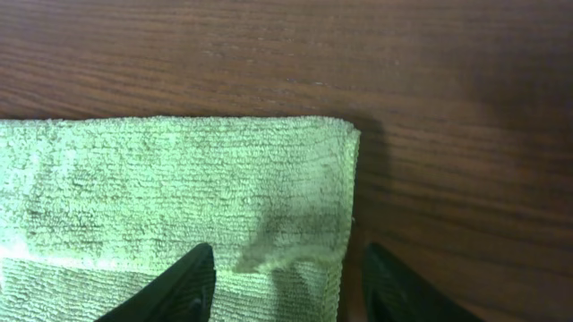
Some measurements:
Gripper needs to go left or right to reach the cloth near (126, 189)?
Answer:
left
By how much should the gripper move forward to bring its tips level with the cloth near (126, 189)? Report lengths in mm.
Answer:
42 millimetres
